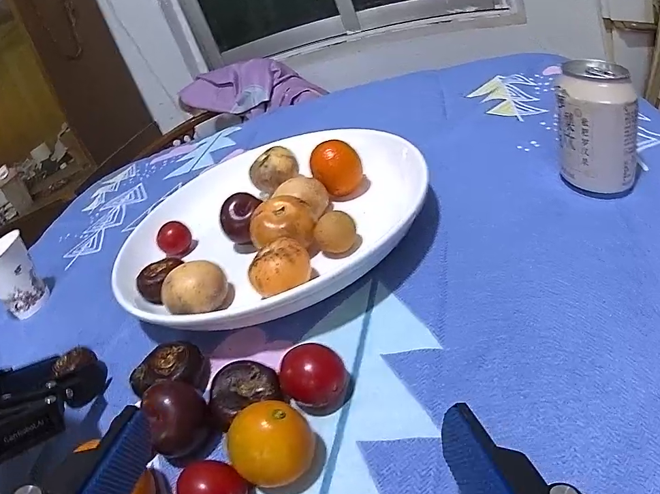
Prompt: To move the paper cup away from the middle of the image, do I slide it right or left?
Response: left

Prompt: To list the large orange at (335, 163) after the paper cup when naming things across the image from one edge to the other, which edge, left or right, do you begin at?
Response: left

